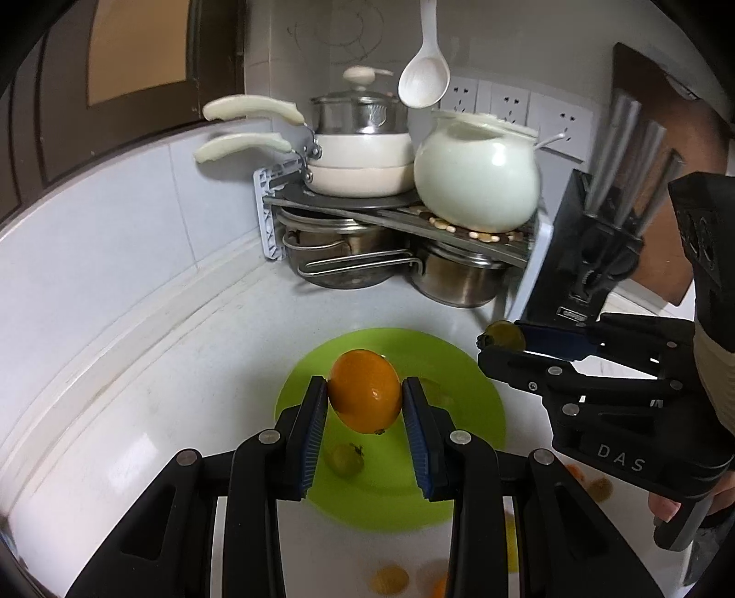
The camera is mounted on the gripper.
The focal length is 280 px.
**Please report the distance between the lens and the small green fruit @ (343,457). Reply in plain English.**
I'd estimate 20.3 cm.

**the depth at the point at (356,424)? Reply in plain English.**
It's 10.9 cm away.

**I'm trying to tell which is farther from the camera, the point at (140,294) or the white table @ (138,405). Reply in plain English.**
The more distant is the point at (140,294).

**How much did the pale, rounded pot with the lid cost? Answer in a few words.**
Can't tell from the photo.

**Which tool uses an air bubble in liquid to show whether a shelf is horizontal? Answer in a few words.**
A spirit level.

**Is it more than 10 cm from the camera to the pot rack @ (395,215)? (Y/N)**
Y.

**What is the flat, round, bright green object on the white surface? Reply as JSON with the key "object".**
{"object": "plate"}

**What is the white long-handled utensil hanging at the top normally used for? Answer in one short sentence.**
It is normally used for scooping and serving food.

